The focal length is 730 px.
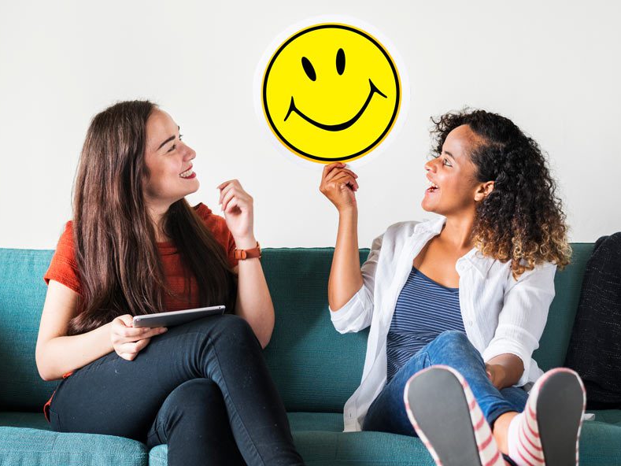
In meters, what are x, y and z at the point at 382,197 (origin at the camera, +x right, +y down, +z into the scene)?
(0.27, -0.13, 2.71)

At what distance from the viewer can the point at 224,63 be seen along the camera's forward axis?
2712 mm

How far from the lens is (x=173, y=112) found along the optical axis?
2728 mm

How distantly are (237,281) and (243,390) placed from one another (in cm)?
54

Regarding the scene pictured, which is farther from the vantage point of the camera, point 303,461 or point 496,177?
point 496,177

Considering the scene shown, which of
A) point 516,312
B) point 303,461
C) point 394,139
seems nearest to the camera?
point 303,461

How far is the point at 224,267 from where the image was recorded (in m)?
2.02

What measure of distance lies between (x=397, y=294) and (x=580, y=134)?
3.58 ft

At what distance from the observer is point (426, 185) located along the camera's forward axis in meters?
2.67

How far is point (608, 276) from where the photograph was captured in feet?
6.98

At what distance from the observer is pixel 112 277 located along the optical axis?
1.85 m

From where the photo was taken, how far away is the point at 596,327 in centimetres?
212

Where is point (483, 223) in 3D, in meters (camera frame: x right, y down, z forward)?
(0.48, -0.03, 2.03)

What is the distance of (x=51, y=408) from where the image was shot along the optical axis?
1.77m

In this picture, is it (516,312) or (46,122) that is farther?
(46,122)

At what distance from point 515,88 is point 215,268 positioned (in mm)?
1352

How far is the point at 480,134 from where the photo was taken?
6.76 ft

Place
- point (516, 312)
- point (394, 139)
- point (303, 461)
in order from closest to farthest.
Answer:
point (303, 461) → point (516, 312) → point (394, 139)

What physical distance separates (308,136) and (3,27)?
1268 mm

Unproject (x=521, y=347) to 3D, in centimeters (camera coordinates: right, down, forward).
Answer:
(53, 29, 184)

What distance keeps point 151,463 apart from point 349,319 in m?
0.68

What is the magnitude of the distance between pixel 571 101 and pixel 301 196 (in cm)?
104

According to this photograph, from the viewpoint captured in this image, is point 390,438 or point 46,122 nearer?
point 390,438
